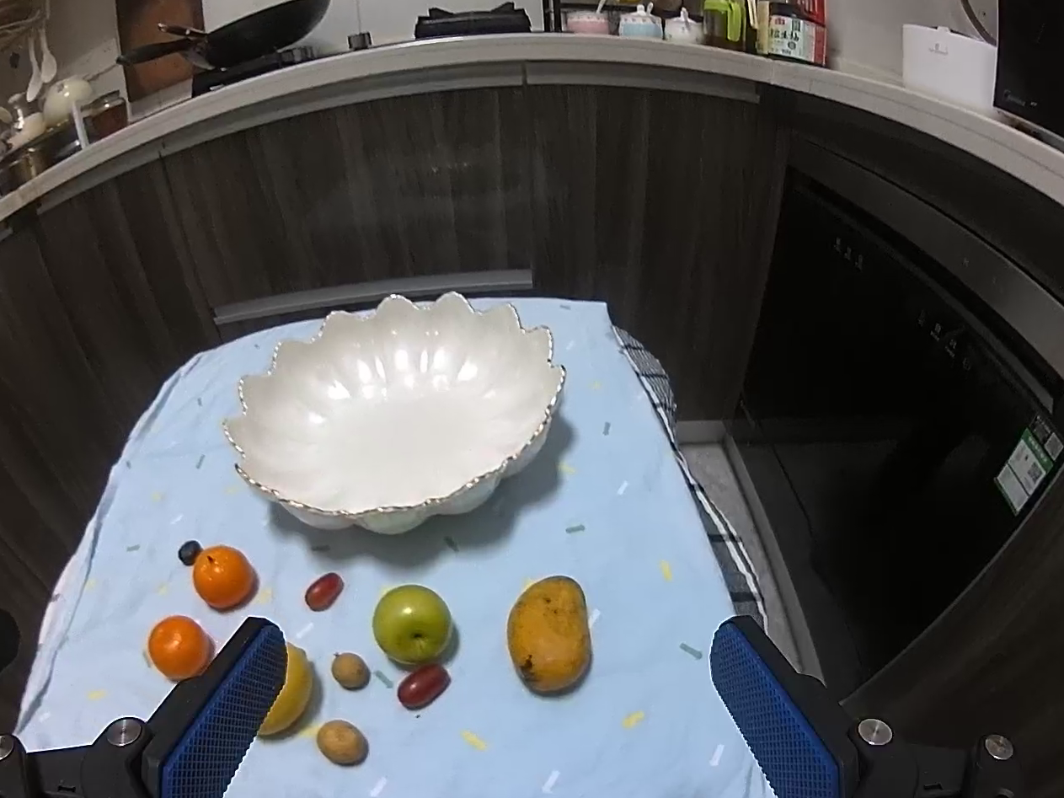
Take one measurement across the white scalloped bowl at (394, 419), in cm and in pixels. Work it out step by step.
Actual span ~ 26.3 cm
Opposite edges: (239, 462), (552, 364)
Apparent span = sqrt((552 - 239)**2 + (462 - 364)**2) = 328 px
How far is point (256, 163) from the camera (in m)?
0.631
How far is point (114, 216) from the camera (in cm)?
65.0
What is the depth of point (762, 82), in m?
0.520
